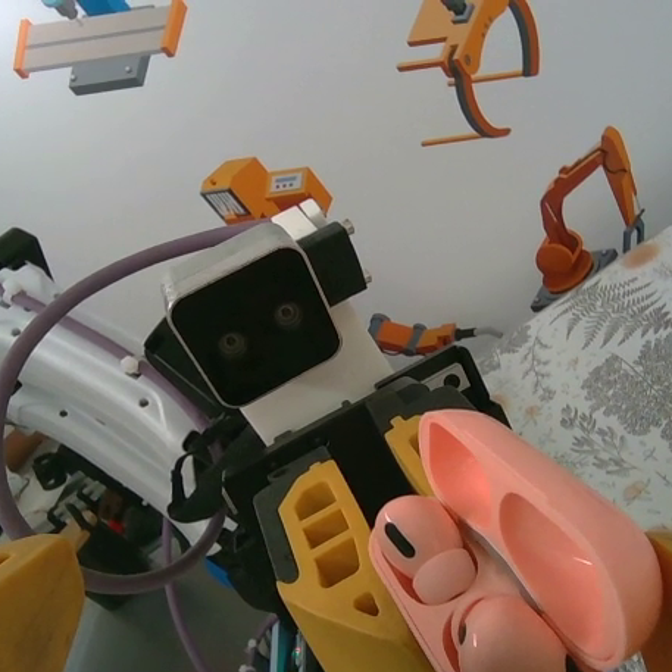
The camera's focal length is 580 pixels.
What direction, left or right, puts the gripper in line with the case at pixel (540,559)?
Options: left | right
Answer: right
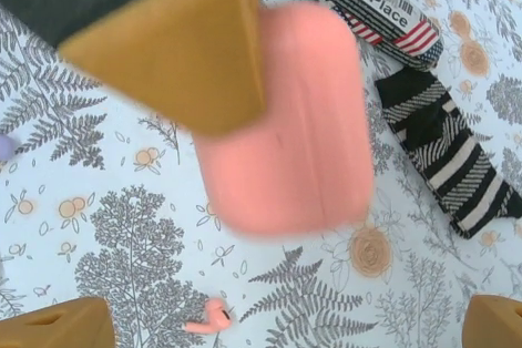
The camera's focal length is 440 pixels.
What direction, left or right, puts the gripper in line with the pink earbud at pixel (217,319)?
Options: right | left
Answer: left
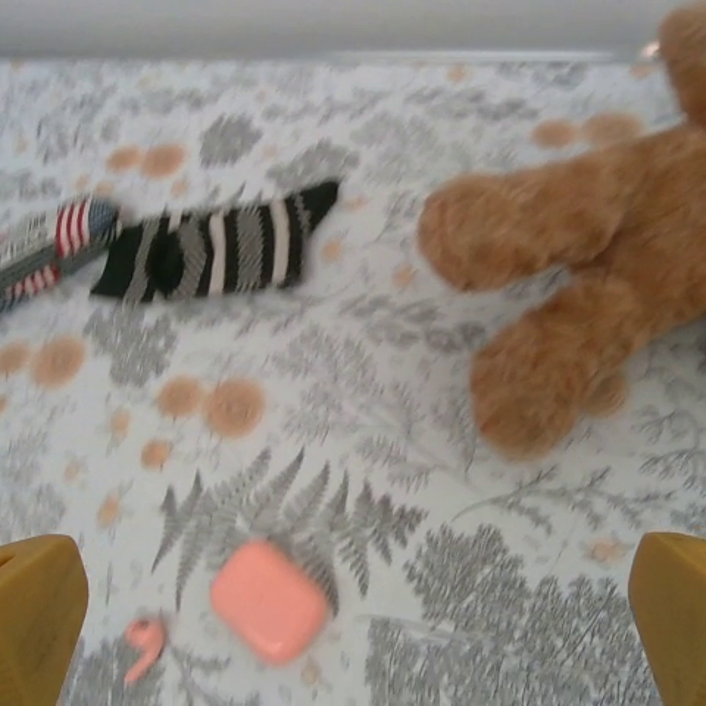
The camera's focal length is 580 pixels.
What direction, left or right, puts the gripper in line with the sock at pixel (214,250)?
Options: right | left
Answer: left
